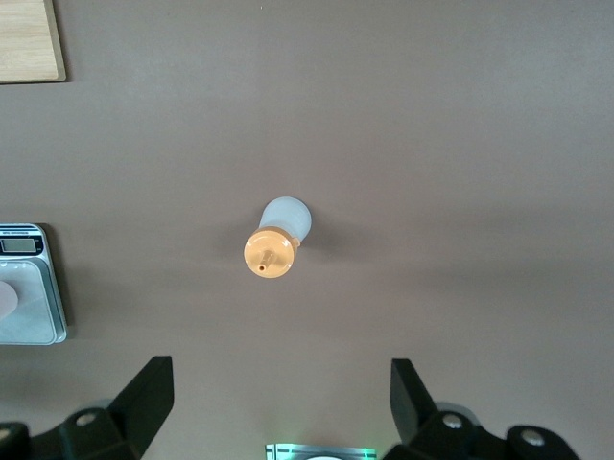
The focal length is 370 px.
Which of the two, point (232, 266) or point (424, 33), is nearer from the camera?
point (424, 33)

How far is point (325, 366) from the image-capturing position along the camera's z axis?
0.602 metres

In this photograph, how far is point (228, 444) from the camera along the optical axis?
664mm

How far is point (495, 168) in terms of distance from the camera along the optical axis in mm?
496

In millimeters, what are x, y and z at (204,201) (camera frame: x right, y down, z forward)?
(-153, -44, 542)

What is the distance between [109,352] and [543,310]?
0.698 meters

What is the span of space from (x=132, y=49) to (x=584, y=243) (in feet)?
2.213

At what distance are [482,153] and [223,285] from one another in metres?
0.418

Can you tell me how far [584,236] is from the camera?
512mm

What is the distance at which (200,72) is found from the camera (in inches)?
19.42

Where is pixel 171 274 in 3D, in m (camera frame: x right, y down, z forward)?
(-0.216, 0.067, 0.579)

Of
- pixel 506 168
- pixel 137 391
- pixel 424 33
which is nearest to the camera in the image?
pixel 137 391

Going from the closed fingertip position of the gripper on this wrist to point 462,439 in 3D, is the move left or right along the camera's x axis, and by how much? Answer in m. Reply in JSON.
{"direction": "right", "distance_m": 0.051}

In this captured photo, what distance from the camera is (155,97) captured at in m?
0.507

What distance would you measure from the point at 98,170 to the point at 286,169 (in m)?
0.280

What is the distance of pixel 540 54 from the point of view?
1.493 feet

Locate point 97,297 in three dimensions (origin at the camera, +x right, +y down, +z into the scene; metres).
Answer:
(-0.345, 0.108, 0.601)

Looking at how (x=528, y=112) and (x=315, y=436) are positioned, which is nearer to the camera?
(x=528, y=112)

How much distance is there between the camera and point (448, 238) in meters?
0.527

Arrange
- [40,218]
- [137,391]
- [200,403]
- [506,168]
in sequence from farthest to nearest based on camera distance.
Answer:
1. [200,403]
2. [40,218]
3. [506,168]
4. [137,391]

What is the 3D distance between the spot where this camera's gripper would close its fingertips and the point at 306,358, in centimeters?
46.1

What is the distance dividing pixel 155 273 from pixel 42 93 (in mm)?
300

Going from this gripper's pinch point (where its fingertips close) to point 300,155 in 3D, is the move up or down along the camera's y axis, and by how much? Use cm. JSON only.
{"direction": "up", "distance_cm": 16.4}

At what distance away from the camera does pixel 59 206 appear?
563 mm

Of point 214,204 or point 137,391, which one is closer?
point 137,391

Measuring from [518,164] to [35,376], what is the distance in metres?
0.858

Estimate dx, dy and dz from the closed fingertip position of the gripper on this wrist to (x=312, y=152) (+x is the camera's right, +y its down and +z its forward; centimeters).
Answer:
(1.5, -16.8, 34.6)
